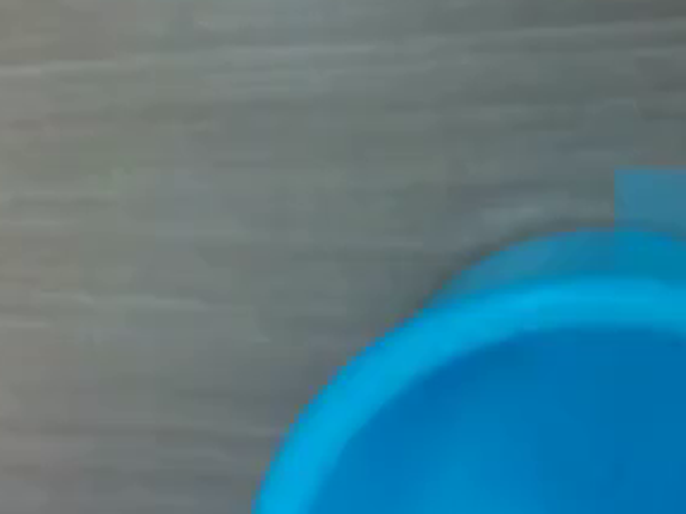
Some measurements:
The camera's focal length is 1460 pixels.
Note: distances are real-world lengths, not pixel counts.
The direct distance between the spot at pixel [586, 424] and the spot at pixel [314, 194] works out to 0.064 meters.
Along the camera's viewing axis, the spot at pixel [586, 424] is 0.259 meters out.
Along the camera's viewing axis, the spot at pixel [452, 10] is 0.254 meters out.
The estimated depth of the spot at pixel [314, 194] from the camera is 0.265 meters.
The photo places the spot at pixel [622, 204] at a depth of 0.256 meters.
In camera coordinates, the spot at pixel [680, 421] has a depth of 0.256 meters.
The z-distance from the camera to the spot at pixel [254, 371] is 0.274 meters.
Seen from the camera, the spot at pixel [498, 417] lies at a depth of 0.261 meters.
